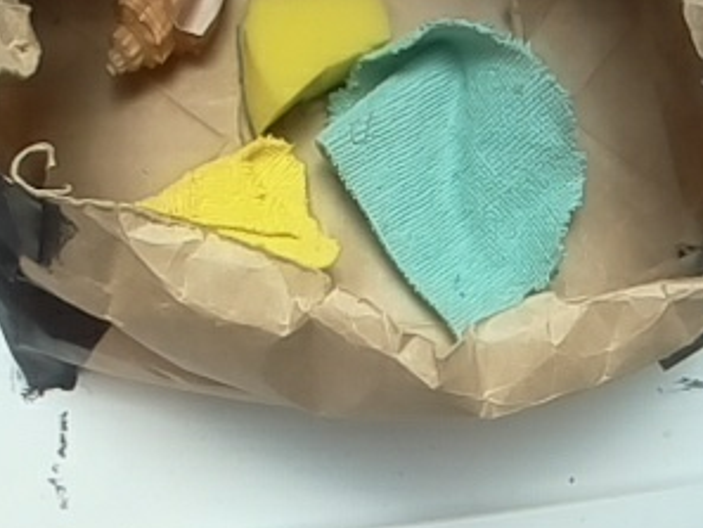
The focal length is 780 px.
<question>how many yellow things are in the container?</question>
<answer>there are two yellow things.</answer>
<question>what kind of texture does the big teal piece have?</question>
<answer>it has a ribbed texture with fine raised lines.</answer>
<question>camera to the blue cloth at column 458, row 164 distance pls
Answer in inches. A rough figure will do.</question>
<answer>About 12 inches.</answer>
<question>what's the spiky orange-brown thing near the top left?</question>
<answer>it looks like a seashell with a pointed spiral.</answer>
